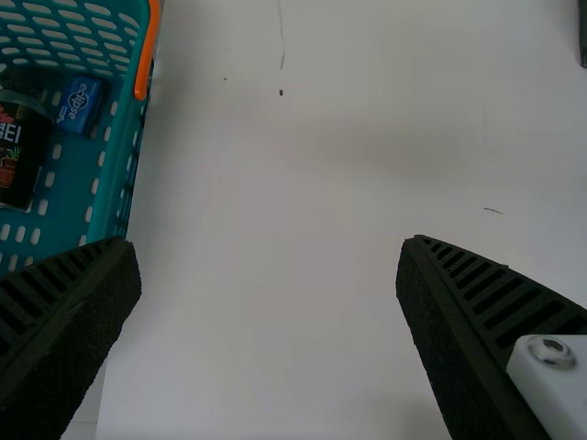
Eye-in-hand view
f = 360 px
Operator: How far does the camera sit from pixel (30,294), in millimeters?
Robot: 82mm
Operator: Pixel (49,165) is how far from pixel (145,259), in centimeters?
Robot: 23.3cm
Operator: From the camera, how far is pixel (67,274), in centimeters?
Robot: 9.3cm
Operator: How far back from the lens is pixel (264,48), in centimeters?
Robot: 37.6cm
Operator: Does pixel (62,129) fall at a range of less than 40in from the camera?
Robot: Yes
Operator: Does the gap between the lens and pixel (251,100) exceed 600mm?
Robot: No
